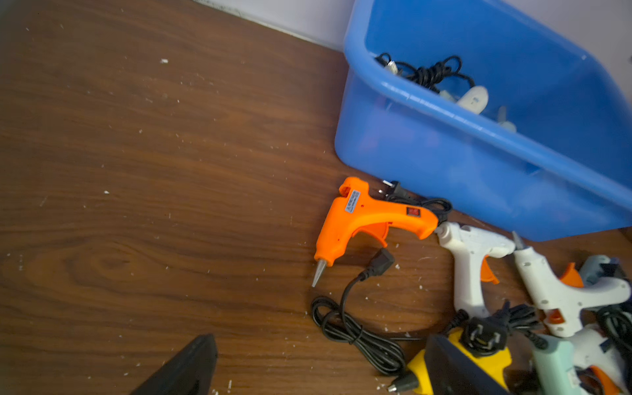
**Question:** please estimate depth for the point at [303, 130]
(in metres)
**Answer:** That's 0.294 m.

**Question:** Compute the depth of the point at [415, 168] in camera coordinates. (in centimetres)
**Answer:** About 25.2 cm from the camera.

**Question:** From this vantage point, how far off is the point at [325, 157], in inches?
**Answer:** 11.2 in from the camera.

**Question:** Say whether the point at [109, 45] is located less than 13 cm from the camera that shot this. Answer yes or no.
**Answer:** no

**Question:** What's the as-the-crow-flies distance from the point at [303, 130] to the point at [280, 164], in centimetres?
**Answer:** My estimate is 6.3 cm.

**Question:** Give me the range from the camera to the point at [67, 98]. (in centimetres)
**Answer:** It's about 22.5 cm away.

